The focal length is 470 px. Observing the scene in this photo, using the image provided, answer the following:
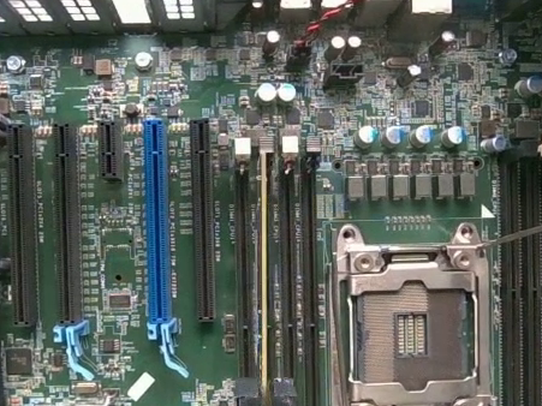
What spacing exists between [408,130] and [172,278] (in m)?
0.130

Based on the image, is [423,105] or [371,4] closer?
[371,4]

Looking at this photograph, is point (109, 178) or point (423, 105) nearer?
point (109, 178)

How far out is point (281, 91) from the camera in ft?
0.716

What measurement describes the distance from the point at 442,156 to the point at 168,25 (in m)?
0.141

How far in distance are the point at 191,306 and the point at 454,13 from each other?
0.186 m

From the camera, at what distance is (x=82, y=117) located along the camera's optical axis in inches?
8.49

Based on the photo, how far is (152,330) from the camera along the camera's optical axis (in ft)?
0.665

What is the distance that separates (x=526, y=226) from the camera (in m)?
0.229

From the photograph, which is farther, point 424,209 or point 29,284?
point 424,209

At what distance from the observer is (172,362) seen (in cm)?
19.8

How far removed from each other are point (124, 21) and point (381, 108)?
0.124m

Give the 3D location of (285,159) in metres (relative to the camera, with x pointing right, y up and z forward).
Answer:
(0.006, 0.019, 0.211)

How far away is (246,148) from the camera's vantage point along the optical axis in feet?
0.664

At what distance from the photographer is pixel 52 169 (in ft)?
0.698

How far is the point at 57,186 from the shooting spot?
207 mm

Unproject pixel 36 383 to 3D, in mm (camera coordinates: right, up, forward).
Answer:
(-109, -84, 205)

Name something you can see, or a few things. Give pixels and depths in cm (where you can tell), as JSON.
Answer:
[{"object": "empty processor socket", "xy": [412, 332], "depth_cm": 22.3}, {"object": "ram", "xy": [263, 269]}]
